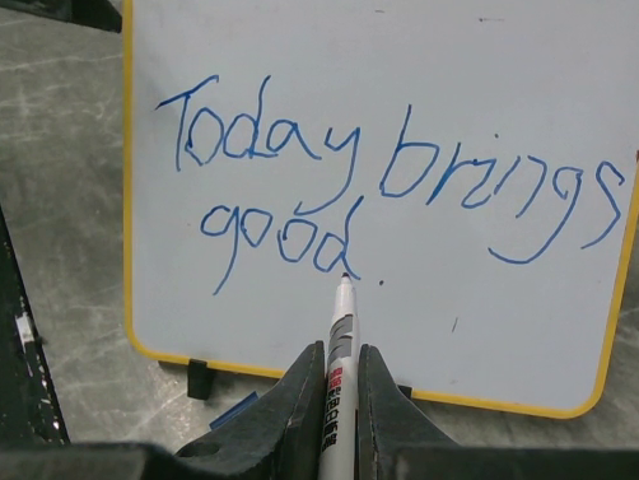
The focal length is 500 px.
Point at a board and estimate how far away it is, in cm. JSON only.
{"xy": [446, 149], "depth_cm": 32.2}
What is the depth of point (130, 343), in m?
0.41
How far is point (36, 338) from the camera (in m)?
0.42
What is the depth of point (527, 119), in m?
0.31
